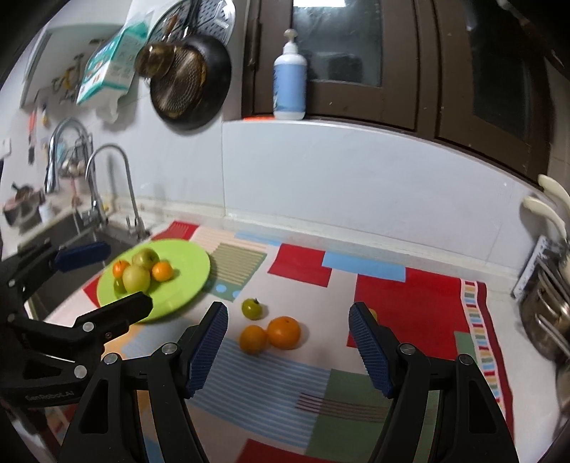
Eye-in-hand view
Would the green tomato at pixel (252, 308) be more than 67 cm from the camera in this shot?
1: No
2: Yes
-> 1
what is distance of the faucet at pixel (131, 194) to the camera
1: 20.1 cm
2: 42.7 cm
3: 90.5 cm
4: 191.9 cm
-> 2
Which is farther out, the green apple at pixel (145, 258) or the spot at (413, 367)?
1: the spot at (413, 367)
2: the green apple at pixel (145, 258)
-> 2
Estimate depth: the yellow-green fruit at pixel (136, 278).
1: 27.9 cm
2: 16.8 cm
-> 1
Compare the depth of the spot at (311, 238) and the soap bottle at pixel (289, 82); which is closer to the camera?
1: the spot at (311, 238)
2: the soap bottle at pixel (289, 82)
-> 2
Quick one: the spot at (284, 330) or the lime-green plate at pixel (185, 270), which is farther out from the camera?
1: the spot at (284, 330)
2: the lime-green plate at pixel (185, 270)
-> 2
The spot at (382, 104) is how far from the camera?
1: 33.1 cm
2: 95.0 cm
3: 56.1 cm
-> 1
